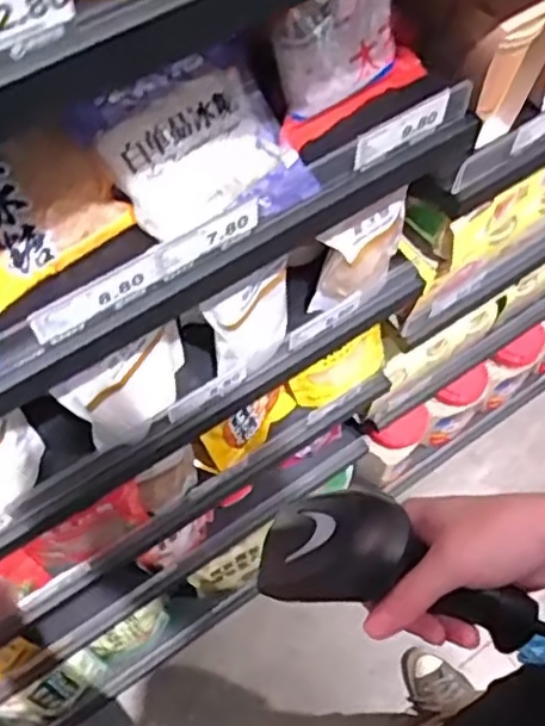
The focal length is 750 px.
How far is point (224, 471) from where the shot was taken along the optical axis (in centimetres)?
95.5

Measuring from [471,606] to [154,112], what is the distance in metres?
0.387

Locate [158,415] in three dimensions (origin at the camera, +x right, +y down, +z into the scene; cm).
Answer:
(-10.9, 5.1, 71.8)

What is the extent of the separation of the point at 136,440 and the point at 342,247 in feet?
0.883

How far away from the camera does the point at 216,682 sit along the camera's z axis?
134.4 cm

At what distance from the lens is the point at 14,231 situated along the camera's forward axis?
527 millimetres

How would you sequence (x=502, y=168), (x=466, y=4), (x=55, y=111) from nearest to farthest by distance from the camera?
(x=55, y=111)
(x=466, y=4)
(x=502, y=168)

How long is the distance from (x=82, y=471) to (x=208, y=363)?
0.545 ft

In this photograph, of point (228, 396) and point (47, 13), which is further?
point (228, 396)

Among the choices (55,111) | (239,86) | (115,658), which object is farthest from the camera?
(115,658)

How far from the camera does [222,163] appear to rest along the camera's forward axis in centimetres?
56.3

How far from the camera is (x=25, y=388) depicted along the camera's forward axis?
1.789 ft

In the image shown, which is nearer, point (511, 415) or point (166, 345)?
point (166, 345)

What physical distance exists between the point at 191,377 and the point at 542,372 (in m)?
0.985

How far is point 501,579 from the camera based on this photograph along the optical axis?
0.411m

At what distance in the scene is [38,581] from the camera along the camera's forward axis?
0.873m

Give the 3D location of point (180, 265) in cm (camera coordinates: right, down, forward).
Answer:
(-6.5, -6.9, 54.5)

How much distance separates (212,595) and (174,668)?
6.49 inches

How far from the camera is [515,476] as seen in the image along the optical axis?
1.665 m

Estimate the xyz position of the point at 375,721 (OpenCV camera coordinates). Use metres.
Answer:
(0.191, 0.668, 1.341)

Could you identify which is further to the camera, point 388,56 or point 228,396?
point 228,396

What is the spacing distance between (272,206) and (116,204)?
0.379 ft

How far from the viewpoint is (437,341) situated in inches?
41.84
